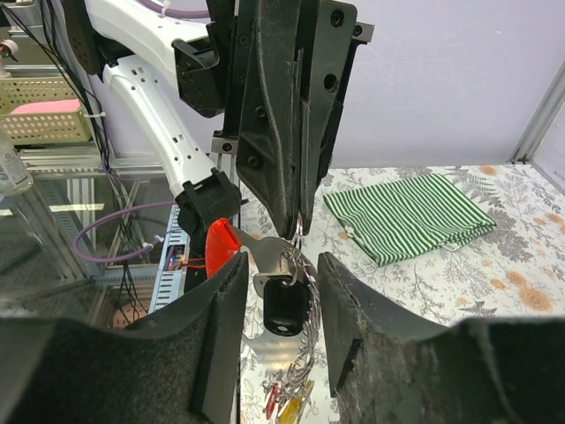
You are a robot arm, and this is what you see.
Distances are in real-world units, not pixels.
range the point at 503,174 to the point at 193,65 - 30.3 inches
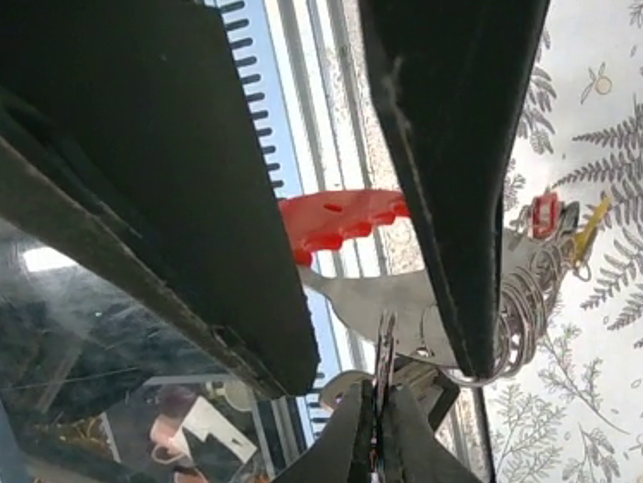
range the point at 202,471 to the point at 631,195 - 15.0 inches
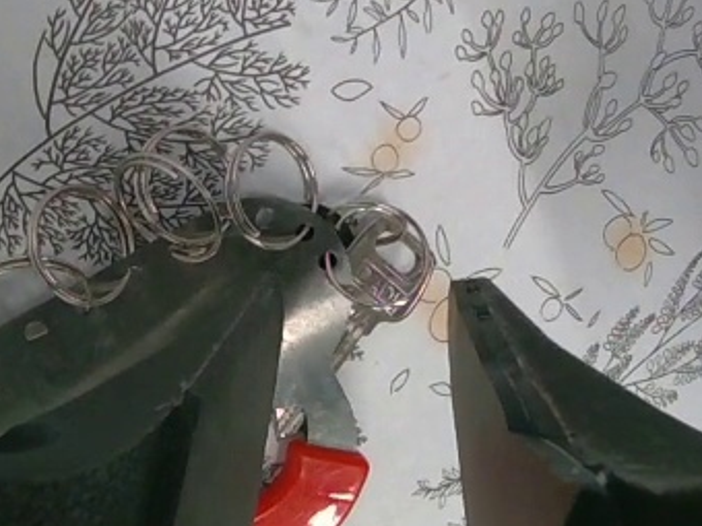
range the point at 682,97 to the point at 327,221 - 4.3 inches
